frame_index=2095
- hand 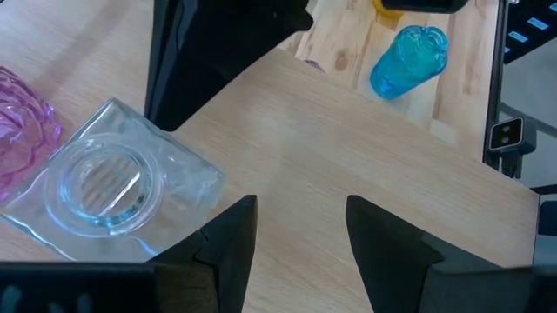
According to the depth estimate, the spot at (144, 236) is 6.0 in from the camera.
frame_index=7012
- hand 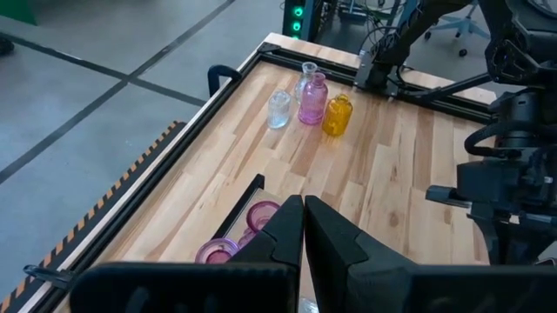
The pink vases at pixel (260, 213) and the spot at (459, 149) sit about 25.3 in from each other.
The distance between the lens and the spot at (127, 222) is 20.6 in.
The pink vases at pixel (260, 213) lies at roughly 10.8 in from the camera.
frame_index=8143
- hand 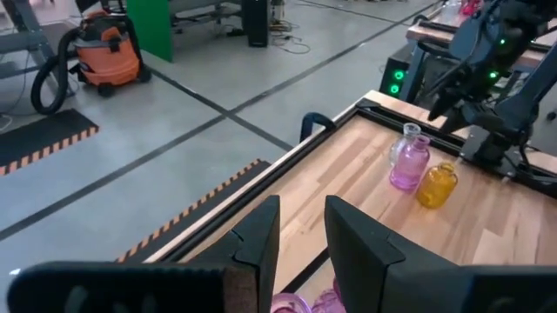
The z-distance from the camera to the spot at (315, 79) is 118.4 in.
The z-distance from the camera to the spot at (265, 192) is 24.9 in.
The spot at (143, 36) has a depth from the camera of 126.2 in.
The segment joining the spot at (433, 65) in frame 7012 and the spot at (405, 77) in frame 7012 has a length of 87.5 in.
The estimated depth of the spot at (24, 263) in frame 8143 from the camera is 53.9 in.
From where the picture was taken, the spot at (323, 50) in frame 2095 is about 15.8 in away.
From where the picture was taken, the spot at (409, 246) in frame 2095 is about 2.6 in away.
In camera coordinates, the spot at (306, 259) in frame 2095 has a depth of 6.9 in.
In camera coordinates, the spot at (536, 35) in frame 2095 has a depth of 26.1 in.
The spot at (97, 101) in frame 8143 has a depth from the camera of 98.8 in.
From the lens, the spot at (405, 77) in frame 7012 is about 35.2 in away.
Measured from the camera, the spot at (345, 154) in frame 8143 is 29.2 in away.
